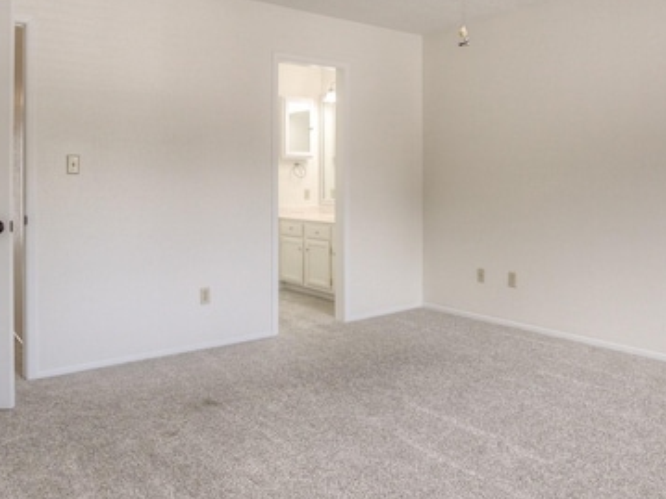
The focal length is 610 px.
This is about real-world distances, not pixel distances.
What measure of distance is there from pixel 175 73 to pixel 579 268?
3.10m

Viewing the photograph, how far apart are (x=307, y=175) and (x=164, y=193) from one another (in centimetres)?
314

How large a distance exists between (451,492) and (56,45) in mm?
3188

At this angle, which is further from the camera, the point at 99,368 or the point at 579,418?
the point at 99,368

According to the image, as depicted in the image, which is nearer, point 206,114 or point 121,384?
point 121,384

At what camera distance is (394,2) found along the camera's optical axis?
4.30 meters

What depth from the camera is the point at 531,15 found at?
441 centimetres

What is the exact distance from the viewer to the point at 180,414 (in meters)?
3.06

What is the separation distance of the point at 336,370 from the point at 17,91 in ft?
9.40

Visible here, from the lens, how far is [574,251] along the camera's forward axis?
14.2 feet

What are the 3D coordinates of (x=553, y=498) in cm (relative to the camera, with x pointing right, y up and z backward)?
(80, -89, -221)

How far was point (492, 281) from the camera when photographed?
4907 mm

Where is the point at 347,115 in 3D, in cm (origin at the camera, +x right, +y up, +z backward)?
(12, 109, -492)

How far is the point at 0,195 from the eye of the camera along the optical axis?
3.09 m

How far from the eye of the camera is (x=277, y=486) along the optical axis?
7.62 feet

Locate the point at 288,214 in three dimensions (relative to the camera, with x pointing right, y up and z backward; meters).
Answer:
(-0.47, 0.38, -6.48)

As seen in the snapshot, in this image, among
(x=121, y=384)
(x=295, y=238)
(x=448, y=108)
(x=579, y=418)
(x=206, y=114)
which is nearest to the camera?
(x=579, y=418)

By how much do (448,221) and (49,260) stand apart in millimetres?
3133

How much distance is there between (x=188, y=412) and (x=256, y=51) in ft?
8.46

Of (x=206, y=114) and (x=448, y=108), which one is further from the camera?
(x=448, y=108)

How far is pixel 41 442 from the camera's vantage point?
274 centimetres

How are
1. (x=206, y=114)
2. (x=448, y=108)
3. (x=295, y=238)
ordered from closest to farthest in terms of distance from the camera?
(x=206, y=114) < (x=448, y=108) < (x=295, y=238)

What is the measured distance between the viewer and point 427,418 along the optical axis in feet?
9.77
